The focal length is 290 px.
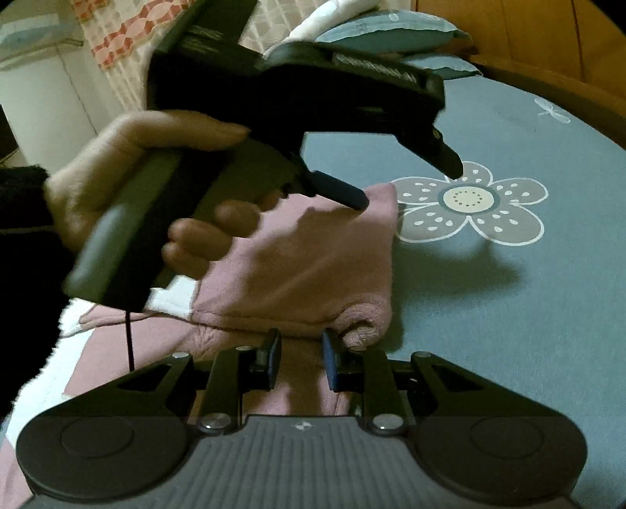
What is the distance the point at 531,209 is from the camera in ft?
0.619

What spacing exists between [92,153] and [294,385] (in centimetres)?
15.6

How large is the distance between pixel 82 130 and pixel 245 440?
2984mm

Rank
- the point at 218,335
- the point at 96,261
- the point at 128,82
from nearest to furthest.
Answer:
the point at 96,261 < the point at 218,335 < the point at 128,82

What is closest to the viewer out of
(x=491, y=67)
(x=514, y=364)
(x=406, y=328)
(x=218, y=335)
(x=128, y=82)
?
(x=514, y=364)

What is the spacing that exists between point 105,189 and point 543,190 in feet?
1.079

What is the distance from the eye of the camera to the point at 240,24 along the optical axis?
11.7cm

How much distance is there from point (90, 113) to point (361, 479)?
3155mm

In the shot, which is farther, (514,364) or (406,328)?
(406,328)

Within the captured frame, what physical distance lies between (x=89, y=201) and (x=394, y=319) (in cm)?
17.5

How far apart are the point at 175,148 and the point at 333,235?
0.139 m

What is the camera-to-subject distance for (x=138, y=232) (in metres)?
0.102

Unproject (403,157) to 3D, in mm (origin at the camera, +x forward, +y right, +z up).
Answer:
(319, 121, 134)

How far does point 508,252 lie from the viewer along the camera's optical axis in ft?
0.558

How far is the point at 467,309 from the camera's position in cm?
15.4

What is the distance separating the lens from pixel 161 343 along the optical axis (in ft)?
0.695

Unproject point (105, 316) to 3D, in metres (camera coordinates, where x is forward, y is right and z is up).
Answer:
(0.267, -0.220, -0.052)

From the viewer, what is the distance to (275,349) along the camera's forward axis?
11.2 cm

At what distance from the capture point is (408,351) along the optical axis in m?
0.150

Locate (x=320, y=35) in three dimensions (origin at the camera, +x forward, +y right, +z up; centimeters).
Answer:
(61.3, 4.8, 64.3)

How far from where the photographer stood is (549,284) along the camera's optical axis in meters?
0.138

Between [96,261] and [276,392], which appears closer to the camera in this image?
[96,261]

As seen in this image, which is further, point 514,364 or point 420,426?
point 514,364
